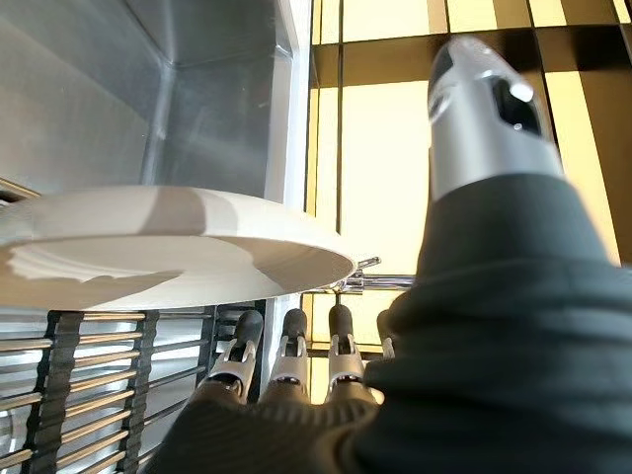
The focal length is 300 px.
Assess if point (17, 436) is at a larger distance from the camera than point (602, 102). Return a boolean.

False

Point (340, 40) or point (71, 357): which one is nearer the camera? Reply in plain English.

In the depth comparison of point (340, 40) and point (71, 357), the closer one is point (71, 357).

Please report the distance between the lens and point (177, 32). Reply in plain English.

Point (177, 32) is at a depth of 47.8 centimeters.

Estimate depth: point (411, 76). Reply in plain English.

Point (411, 76) appears at a camera distance of 66.7 centimeters.

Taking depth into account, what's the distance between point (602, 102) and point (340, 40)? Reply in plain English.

From point (602, 102) to point (340, 40) it is 53.4 centimeters.

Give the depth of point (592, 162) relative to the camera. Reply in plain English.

Point (592, 162) sits 57.6 centimeters from the camera.

